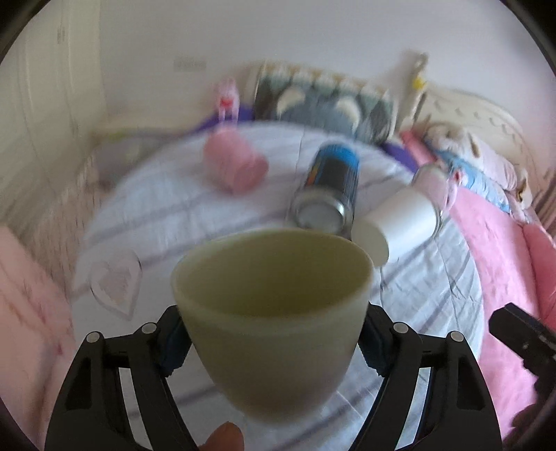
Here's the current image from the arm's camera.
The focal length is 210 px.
Question: Can you see the pink translucent tumbler? True or false?
Answer: True

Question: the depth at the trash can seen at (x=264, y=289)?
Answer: Not in view

Question: Estimate the distance from the camera to point (x=199, y=232).
Answer: 21.1 centimeters

Question: Please report how much more distance separates the camera from point (x=415, y=135) than from point (x=251, y=368).
Answer: 89.1 centimeters

Question: Which is at less depth: point (x=276, y=152) or the blue-and-black metal can?
Answer: The blue-and-black metal can

Question: Where in the image do you see a white paper cup, and how far from the camera (in cm)?
Answer: (x=396, y=226), 17.8 centimeters

